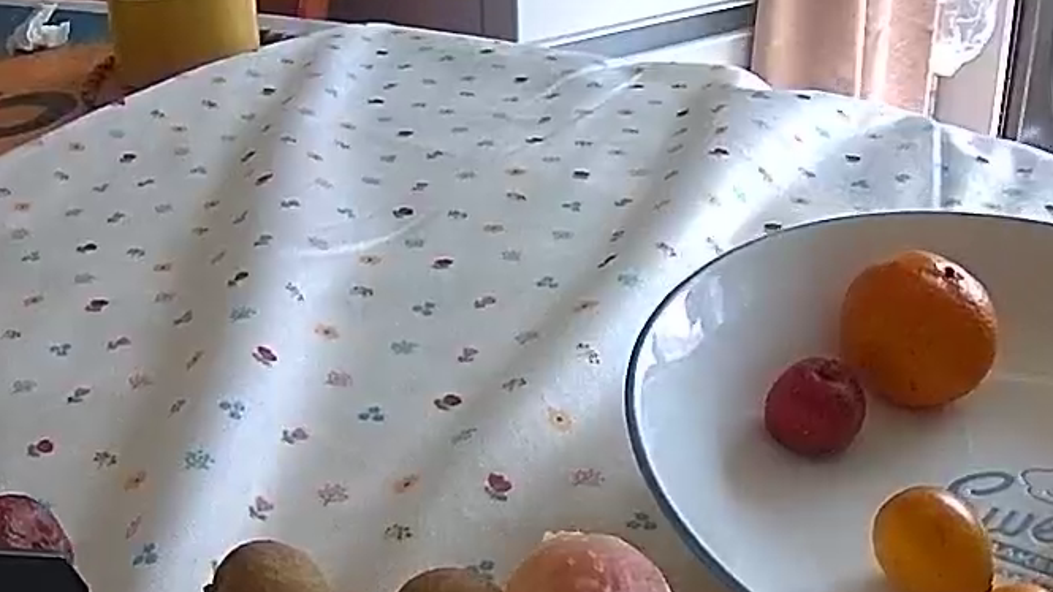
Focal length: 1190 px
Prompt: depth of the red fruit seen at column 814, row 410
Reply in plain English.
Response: I'd say 30 centimeters.

